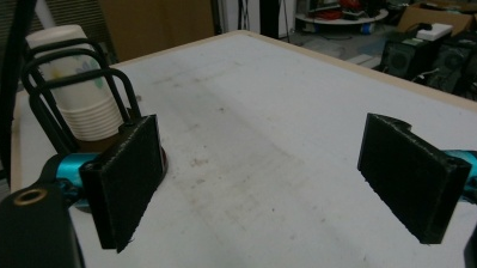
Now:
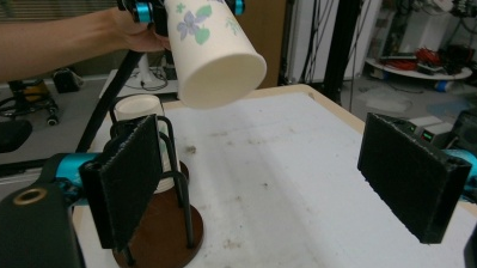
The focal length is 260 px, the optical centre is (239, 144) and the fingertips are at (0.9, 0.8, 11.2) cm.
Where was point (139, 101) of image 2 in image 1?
[54, 28]
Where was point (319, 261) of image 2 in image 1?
[288, 153]
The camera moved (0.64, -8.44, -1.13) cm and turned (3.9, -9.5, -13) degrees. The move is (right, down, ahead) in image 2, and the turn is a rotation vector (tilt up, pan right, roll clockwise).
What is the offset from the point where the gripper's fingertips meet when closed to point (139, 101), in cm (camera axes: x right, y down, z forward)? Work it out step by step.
In image 1: (54, 28)
Lens distortion: small
With the camera's turn undone = (54, 28) rotated by (-3.9, 9.5, 13) degrees = (141, 28)
Shift in y = 28 - 101 = -73 px
Pixels from centre = 28 - 144 = -116 px
Depth = (focal length * move down - pixels from centre * move ahead) / shift = (260 * (-8.44) - (-116) * (-1.13)) / (-73) = (-2194.4 - 131.08) / (-73) = -2325.48 / (-73) = 31.9 cm
Right of the camera = (x - centre x) * depth / focal length = (139 - 239) * 31.9 / 260 = -12.3 cm
Down from the camera = (y - centre y) * depth / focal length = (101 - 144) * 31.9 / 260 = -5.3 cm
Offset = (right, down, depth) - fingertips = (-12.3, -5.3, 31.9) - (0.9, 0.8, 11.2) = (-13.2, -6.1, 20.7) cm
Would closing now pinch that exact spot? no
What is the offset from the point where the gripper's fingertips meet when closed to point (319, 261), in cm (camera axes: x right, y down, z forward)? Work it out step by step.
In image 1: (288, 153)
Lens distortion: small
With the camera's turn undone = (288, 153) rotated by (-3.9, 9.5, 13) degrees = (329, 188)
Shift in y = 188 - 261 = -73 px
Pixels from centre = 188 - 144 = 44 px
Depth = (focal length * move down - pixels from centre * move ahead) / shift = (260 * (-8.44) - 44 * (-1.13)) / (-73) = (-2194.4 - (-49.72)) / (-73) = -2144.68 / (-73) = 29.4 cm
Right of the camera = (x - centre x) * depth / focal length = (319 - 239) * 29.4 / 260 = 9.0 cm
Down from the camera = (y - centre y) * depth / focal length = (261 - 144) * 29.4 / 260 = 13.2 cm
Offset = (right, down, depth) - fingertips = (9.0, 13.2, 29.4) - (0.9, 0.8, 11.2) = (8.1, 12.4, 18.2) cm
Would closing now pinch that exact spot? no
